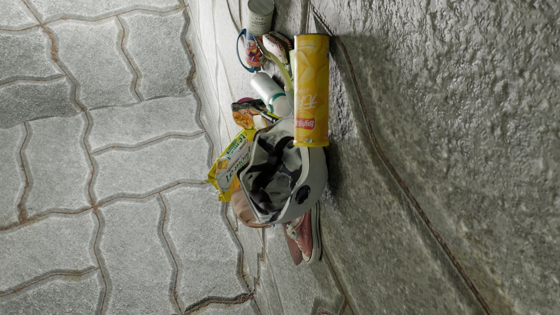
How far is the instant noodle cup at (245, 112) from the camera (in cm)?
148.4
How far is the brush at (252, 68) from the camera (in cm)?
131.0
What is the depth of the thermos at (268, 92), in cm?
114.7
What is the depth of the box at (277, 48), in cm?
103.2
